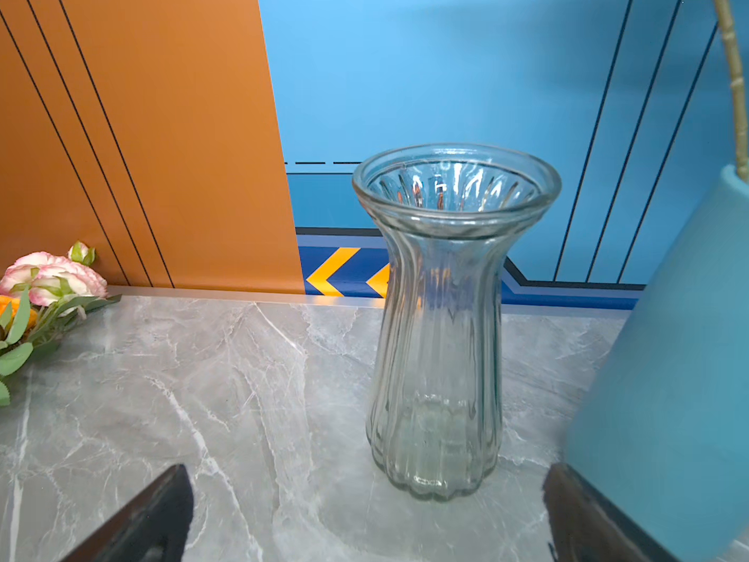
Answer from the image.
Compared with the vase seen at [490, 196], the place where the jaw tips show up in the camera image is lower.
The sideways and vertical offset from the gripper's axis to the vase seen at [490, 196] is 7.1 centimetres to the right and 3.6 centimetres up.
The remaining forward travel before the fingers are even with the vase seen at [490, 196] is 13.2 centimetres.
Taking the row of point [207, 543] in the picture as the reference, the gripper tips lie above it.
